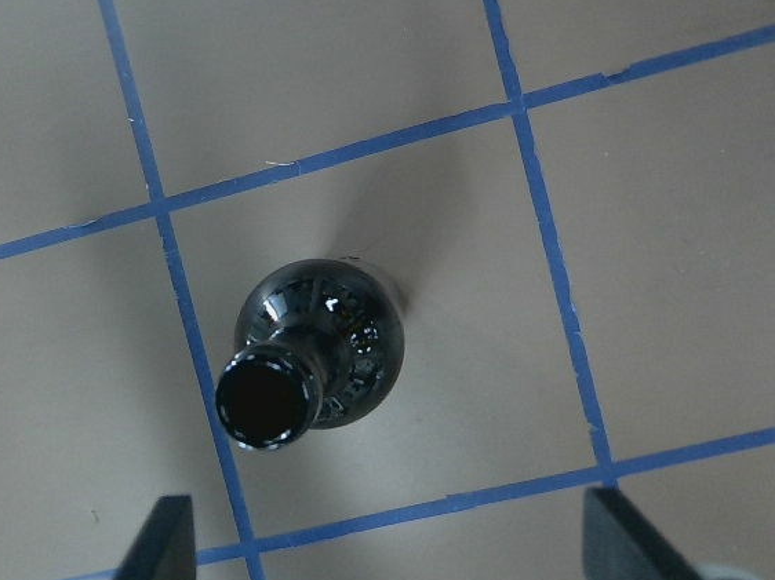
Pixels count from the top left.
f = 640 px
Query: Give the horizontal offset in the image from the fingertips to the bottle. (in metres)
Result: Left: 0.025 metres
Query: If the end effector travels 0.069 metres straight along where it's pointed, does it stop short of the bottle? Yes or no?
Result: Yes
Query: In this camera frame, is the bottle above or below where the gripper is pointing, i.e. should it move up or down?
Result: Up
